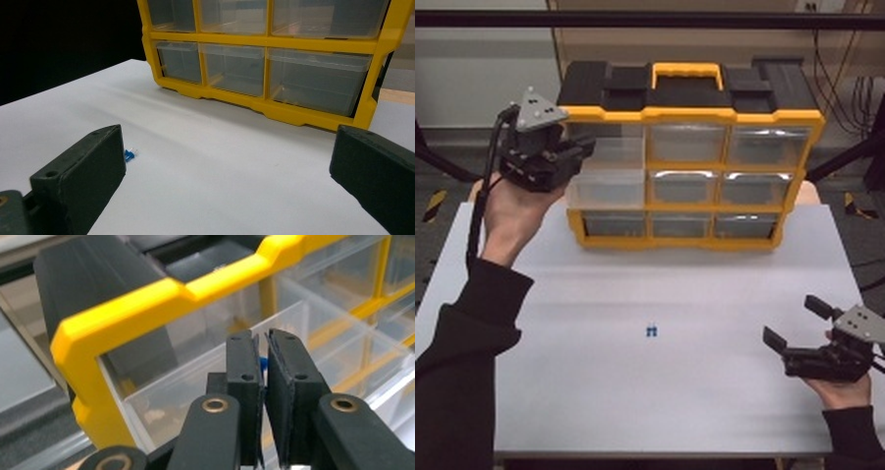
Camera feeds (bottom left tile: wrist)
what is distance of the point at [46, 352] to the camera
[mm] The point at [46, 352] sits about 1418 millimetres away.
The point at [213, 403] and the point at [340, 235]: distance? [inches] That's roughly 7.2 inches.
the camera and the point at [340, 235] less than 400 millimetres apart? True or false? True
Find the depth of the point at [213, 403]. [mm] 74 millimetres or so.
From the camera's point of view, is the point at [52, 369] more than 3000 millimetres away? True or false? False
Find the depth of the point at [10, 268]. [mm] The camera is 872 millimetres from the point at [10, 268].
